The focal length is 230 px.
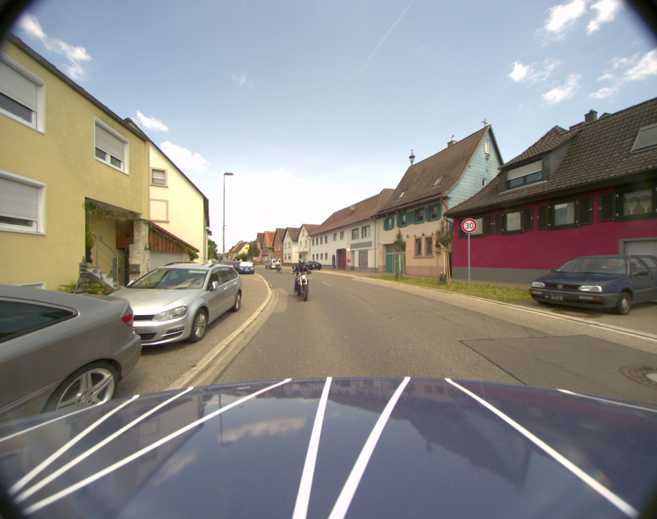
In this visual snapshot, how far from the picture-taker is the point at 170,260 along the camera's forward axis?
43.4 ft

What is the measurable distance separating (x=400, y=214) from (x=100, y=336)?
21.6m

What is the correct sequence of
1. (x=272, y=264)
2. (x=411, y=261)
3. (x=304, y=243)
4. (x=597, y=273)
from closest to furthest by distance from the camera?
(x=597, y=273) → (x=411, y=261) → (x=272, y=264) → (x=304, y=243)

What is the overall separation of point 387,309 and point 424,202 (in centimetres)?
1293

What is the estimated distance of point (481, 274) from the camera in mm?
14134

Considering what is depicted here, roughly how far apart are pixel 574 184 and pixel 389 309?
10046 mm

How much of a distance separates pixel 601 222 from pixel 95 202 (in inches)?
754

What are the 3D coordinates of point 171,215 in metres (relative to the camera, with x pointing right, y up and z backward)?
(-13.07, 3.90, -19.11)

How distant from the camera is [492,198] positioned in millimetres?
13508

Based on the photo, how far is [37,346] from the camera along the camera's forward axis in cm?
181

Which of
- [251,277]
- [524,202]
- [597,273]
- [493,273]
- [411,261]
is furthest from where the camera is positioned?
[251,277]

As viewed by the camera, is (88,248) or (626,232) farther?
(626,232)

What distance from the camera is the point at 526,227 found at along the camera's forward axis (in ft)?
39.0

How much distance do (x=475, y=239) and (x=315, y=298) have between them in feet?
36.4

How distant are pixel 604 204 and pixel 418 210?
1083 centimetres

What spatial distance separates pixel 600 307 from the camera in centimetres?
529

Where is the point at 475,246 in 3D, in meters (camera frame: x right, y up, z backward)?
(9.17, 0.97, -14.50)

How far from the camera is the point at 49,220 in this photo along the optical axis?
6.41m

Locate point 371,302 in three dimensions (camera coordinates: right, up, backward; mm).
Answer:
(1613, -1562, -8984)

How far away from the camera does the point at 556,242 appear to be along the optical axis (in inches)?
426

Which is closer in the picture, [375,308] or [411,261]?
[375,308]

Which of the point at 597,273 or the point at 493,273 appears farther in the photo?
the point at 493,273

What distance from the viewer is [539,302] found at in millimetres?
6397
